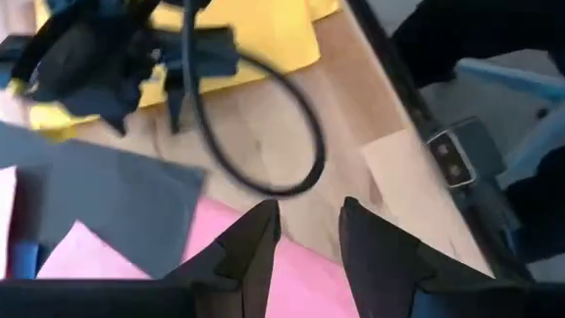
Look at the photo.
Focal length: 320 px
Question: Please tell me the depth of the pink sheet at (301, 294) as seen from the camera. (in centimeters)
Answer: 27.7 cm

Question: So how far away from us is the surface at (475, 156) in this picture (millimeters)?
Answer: 267 mm

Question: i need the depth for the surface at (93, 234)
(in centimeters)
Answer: 30.2 cm

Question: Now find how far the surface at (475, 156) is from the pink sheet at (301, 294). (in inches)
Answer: 7.4 in

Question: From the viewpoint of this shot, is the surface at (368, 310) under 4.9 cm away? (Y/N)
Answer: N

